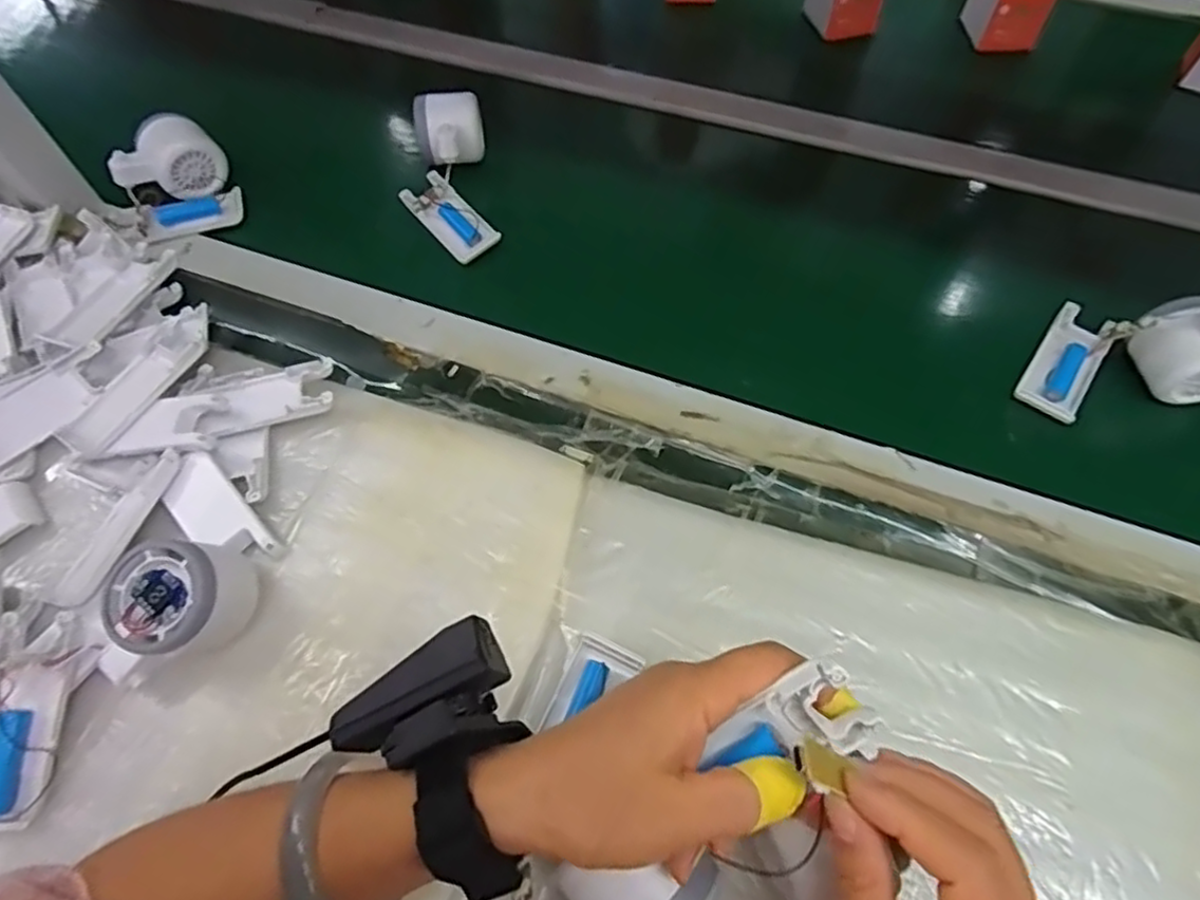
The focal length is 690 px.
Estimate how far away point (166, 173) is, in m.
0.548
